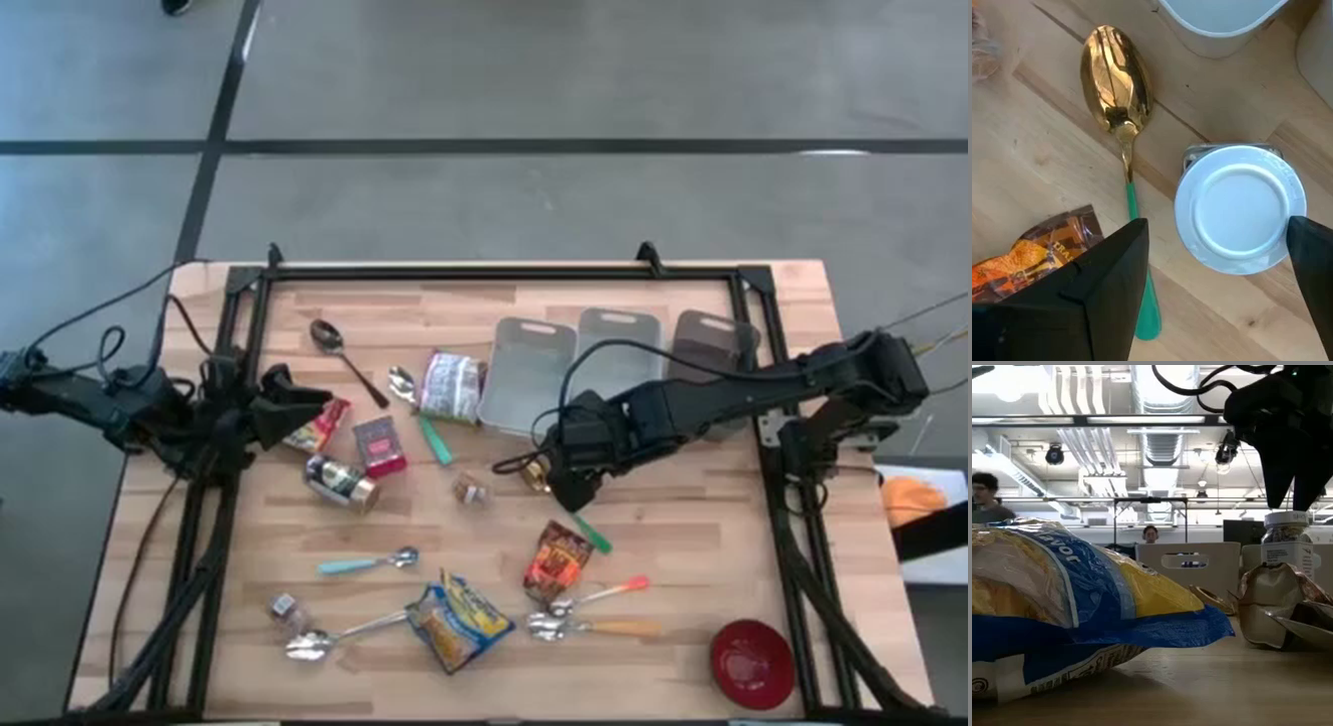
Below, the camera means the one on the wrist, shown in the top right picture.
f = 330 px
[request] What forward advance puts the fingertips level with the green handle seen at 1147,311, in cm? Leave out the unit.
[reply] 8.5
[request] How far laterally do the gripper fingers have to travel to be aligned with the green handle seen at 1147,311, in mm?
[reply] 42 to the left
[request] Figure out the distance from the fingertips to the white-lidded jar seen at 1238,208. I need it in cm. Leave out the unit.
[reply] 1.0
